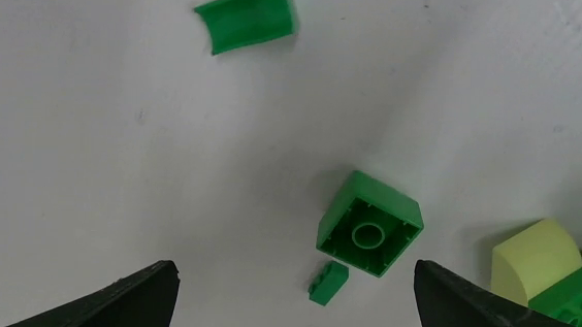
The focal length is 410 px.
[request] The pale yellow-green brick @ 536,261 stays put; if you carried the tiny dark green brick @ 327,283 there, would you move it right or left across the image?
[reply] right
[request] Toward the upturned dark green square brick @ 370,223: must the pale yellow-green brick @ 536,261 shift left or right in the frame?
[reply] left
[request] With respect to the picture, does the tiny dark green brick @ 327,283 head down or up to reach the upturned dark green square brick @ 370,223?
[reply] up
